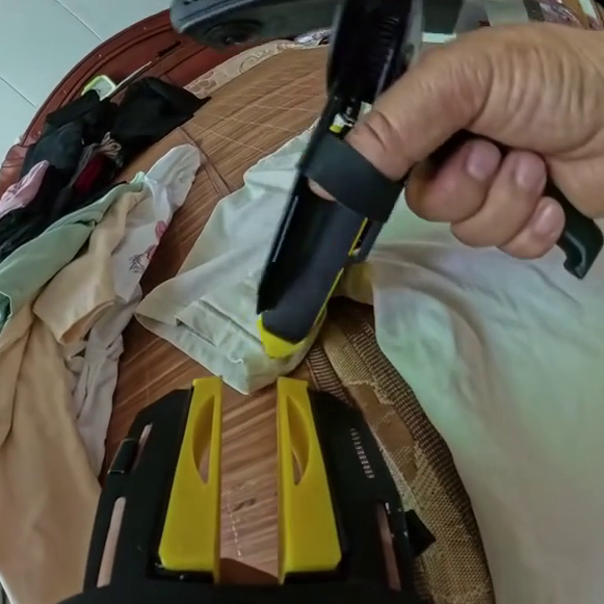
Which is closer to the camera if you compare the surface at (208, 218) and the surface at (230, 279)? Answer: surface at (230, 279)
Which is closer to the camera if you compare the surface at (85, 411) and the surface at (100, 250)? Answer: surface at (85, 411)
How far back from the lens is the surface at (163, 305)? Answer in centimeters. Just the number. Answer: 28.5
